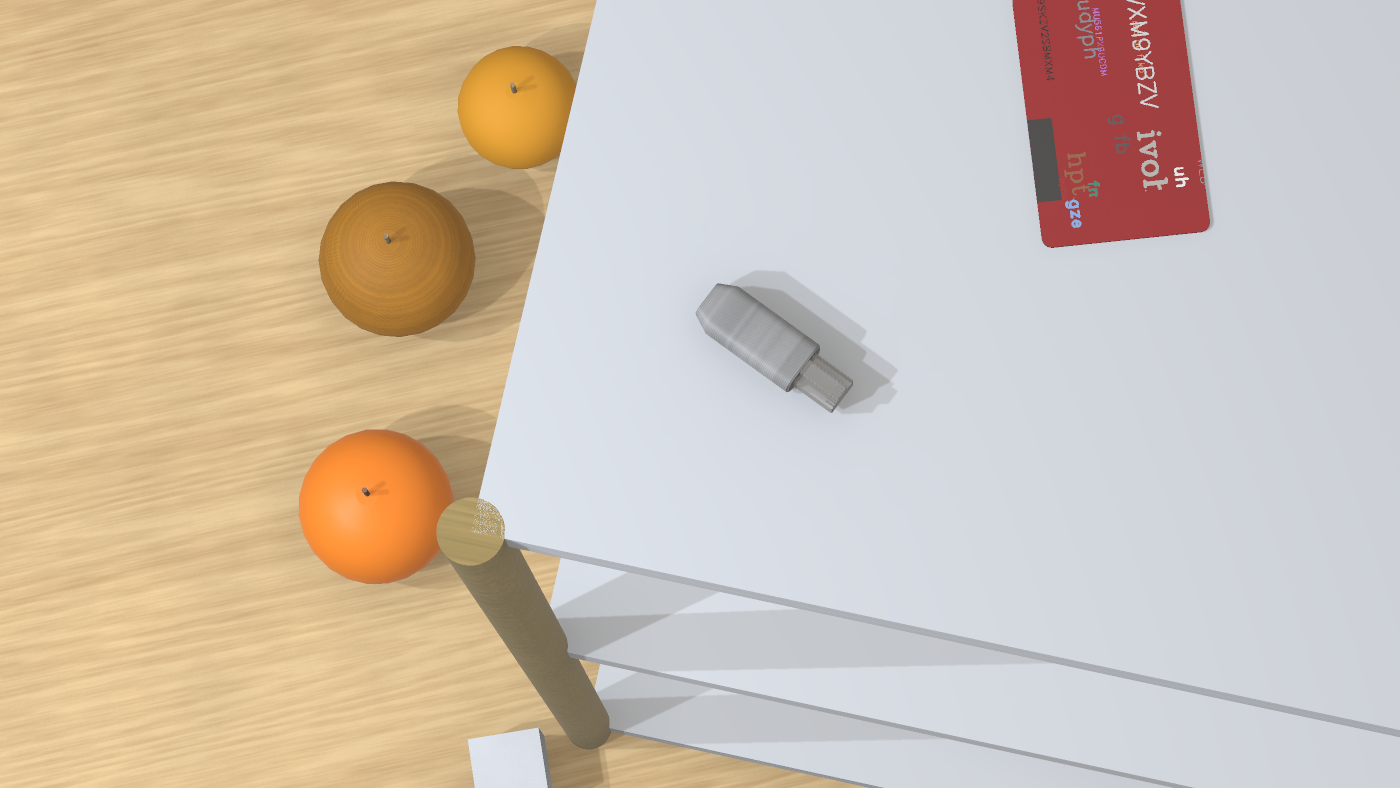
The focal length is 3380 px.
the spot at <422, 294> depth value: 1.60 m
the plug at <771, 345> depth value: 1.06 m
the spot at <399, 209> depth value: 1.60 m
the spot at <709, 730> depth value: 1.60 m
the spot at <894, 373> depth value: 1.07 m
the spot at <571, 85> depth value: 1.64 m
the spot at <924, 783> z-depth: 1.59 m
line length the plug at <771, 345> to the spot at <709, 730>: 0.56 m
